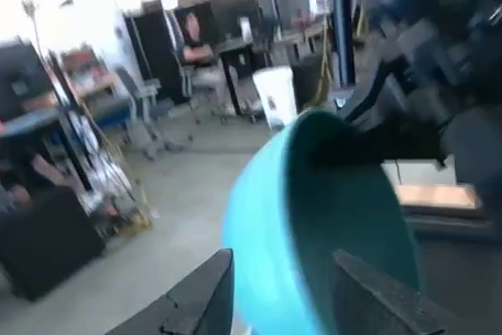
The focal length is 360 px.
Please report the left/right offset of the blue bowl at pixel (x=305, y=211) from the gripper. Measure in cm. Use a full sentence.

Lining my fingers up with the blue bowl takes a sideways move of 3cm to the right.

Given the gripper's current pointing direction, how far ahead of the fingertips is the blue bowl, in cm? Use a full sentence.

Ignoring sideways offset, the blue bowl is ahead of the fingertips along the approach axis by 13cm.

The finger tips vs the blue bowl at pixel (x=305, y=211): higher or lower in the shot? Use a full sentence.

In the shot, the finger tips appear lower than the blue bowl at pixel (x=305, y=211).

